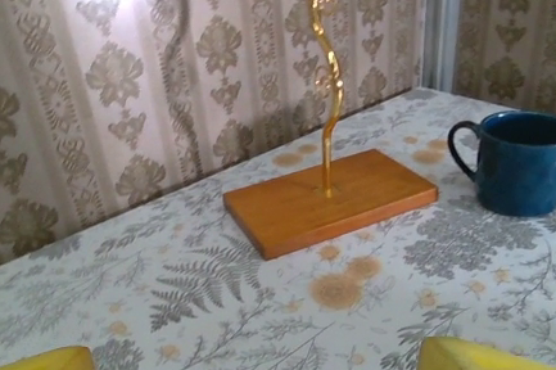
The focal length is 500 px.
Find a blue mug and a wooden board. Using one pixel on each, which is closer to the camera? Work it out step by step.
Blue mug: at (528, 147), depth ≈ 46.4 cm
Wooden board: at (285, 213), depth ≈ 53.4 cm
Depths: 46.4 < 53.4
Closer: blue mug
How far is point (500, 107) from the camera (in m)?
0.755
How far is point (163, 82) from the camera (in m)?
0.598
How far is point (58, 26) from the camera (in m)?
0.506
